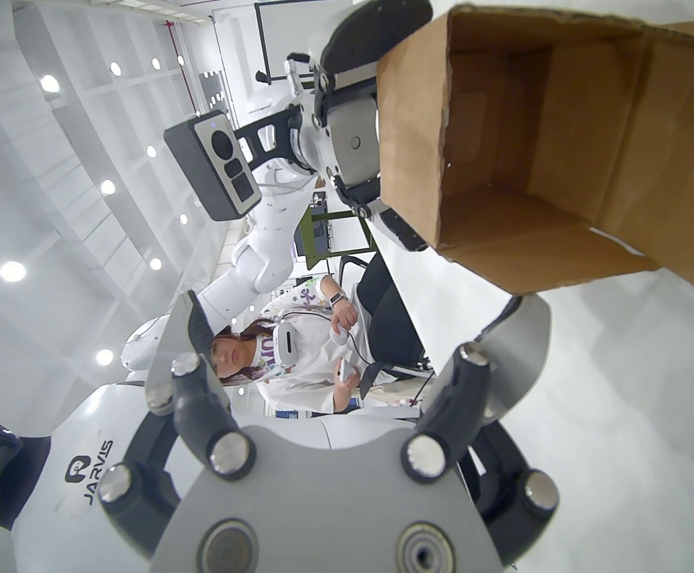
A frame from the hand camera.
[request] Where along the depth axis is pixel <137, 173>, counting from the camera in m? Reply in plain English.
[reply] The distance between the camera and pixel <137, 173> comes out to 4.39 meters.
[request] Please compute the straight-line distance between pixel <142, 89> and pixel <184, 370>. [m] Reply in plain English.
[reply] In the real scene, pixel <142, 89> and pixel <184, 370> are separated by 6.75 meters, point to point.
[request] More than 0.03 meters between the camera and pixel <505, 397>? Return a boolean.
[reply] true
[request] Depth-wise, how much farther is pixel <142, 89> than pixel <184, 370> in m? Reply in plain English.
[reply] The depth of pixel <142, 89> exceeds that of pixel <184, 370> by 4.45 meters.
[request] Pixel <81, 146> is it farther from camera than pixel <435, 307>? Return a boolean.
[reply] true
[request] Not the pixel distance, the real one: how far is pixel <81, 146> from pixel <435, 307> in m? Reply in plain English.
[reply] The direct distance between pixel <81, 146> and pixel <435, 307> works out to 5.89 meters.
[request] How far do you reckon pixel <146, 246> is from pixel <137, 173> in m? Reply in plain English.
[reply] Straight-line distance, pixel <146, 246> to pixel <137, 173>: 1.29 meters.
[request] How much distance separates the camera from pixel <146, 246> in m? Reply in plain English.
[reply] The camera depth at pixel <146, 246> is 4.63 meters.
